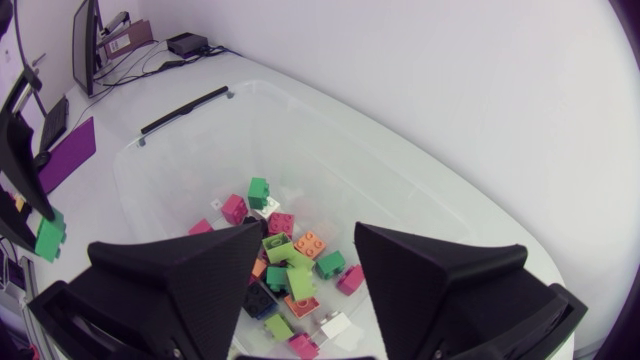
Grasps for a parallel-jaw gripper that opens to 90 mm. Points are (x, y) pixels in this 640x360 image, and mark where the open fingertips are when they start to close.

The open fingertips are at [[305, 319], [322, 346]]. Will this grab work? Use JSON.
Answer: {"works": false, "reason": "blocked"}

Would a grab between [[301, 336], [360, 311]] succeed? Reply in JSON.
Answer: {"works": false, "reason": "blocked"}

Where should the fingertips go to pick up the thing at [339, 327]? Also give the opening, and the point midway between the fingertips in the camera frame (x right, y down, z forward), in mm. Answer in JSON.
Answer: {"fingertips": [[319, 312], [341, 336]], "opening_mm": 43, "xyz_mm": [23, 188, 227]}

